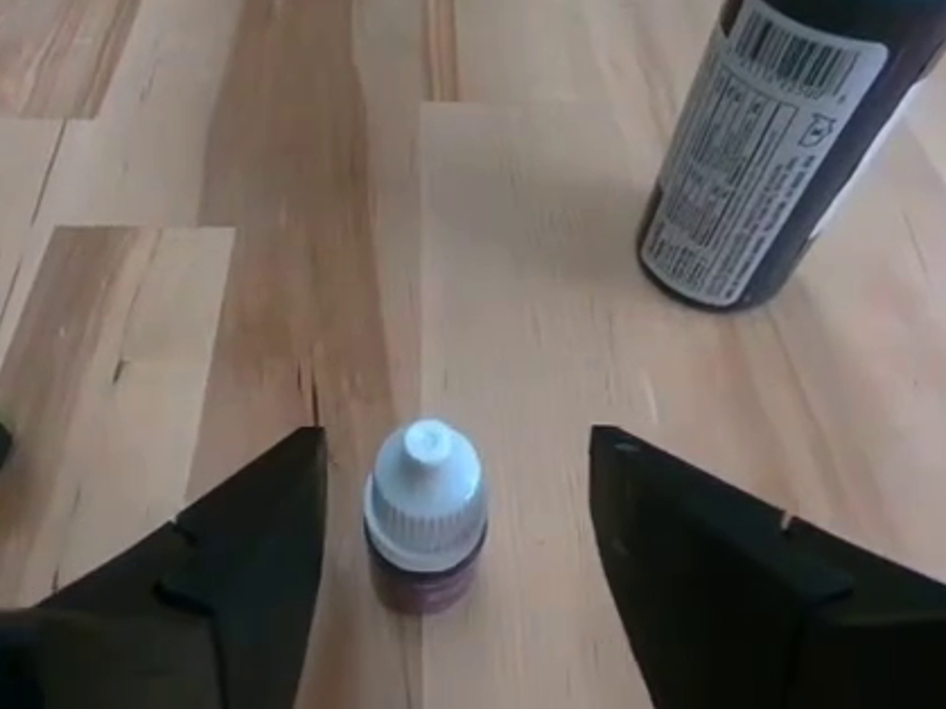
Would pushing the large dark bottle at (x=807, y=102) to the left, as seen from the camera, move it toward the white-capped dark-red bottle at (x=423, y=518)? Yes.
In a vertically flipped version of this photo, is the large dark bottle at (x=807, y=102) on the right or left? Right.
